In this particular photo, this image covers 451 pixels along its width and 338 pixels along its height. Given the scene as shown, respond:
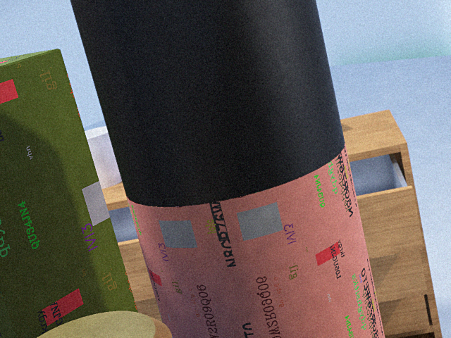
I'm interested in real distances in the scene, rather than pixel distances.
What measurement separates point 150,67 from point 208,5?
0.028 meters

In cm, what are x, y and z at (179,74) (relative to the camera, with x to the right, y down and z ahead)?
(-1.5, -3.1, 25.1)

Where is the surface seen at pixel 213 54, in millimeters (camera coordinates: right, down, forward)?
(-4, -37, 249)

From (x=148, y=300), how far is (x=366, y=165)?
45.6 centimetres

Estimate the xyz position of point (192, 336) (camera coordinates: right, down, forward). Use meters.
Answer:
(-0.012, 0.062, 0.287)

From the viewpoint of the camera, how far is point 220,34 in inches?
9.74

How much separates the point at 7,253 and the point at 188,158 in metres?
0.129

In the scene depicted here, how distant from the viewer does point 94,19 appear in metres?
0.260

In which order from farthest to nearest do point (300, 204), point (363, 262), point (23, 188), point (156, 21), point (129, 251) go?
point (129, 251)
point (23, 188)
point (363, 262)
point (300, 204)
point (156, 21)

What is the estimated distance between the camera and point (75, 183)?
1.222 feet

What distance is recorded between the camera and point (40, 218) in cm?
35.8

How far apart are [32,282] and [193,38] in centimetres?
16.4

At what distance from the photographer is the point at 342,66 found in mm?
5577

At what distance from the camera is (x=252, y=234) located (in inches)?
10.43

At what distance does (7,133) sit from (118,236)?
1.144m

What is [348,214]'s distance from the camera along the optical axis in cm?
28.6

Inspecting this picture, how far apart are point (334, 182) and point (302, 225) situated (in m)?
0.021

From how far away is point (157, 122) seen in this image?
25.9 cm

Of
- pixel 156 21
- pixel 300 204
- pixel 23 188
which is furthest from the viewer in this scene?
pixel 23 188

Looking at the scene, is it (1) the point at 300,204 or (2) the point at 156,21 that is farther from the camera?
(1) the point at 300,204

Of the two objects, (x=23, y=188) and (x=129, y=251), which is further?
(x=129, y=251)

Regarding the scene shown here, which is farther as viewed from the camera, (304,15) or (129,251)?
(129,251)

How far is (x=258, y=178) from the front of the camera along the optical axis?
0.855 ft
